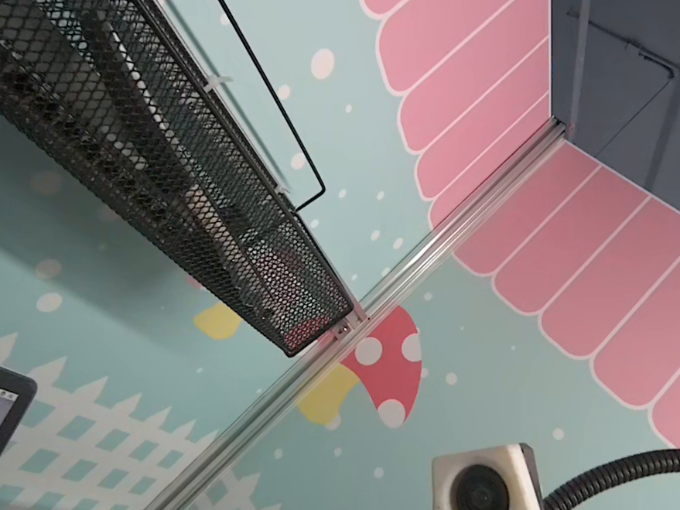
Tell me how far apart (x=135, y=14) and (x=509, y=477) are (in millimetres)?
256

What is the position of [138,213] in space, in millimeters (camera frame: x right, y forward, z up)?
(-121, 350, 23)

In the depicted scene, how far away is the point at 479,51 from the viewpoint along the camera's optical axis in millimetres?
747

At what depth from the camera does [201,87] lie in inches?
12.18

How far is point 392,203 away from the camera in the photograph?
0.811m

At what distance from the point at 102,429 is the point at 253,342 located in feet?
0.689

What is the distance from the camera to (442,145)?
812 millimetres

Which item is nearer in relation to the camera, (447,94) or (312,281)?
(312,281)

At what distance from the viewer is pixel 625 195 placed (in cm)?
84.8

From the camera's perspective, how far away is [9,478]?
0.633 m

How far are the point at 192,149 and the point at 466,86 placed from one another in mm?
548

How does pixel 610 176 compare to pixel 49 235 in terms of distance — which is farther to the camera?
pixel 610 176

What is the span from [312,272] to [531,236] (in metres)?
0.543

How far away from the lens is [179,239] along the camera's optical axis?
378 millimetres

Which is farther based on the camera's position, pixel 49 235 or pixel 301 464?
pixel 301 464

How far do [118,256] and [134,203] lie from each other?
250 millimetres

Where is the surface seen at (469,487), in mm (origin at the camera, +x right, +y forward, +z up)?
(47, 175, -78)

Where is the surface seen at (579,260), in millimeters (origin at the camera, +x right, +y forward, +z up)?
(403, 815, -8)

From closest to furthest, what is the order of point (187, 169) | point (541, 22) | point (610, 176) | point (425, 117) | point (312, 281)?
point (187, 169) < point (312, 281) < point (425, 117) < point (541, 22) < point (610, 176)

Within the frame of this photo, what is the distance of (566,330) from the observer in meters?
0.764

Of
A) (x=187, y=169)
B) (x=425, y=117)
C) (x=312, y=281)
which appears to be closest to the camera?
(x=187, y=169)

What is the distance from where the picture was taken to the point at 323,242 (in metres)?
0.758

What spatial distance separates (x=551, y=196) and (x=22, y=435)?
2.713 feet
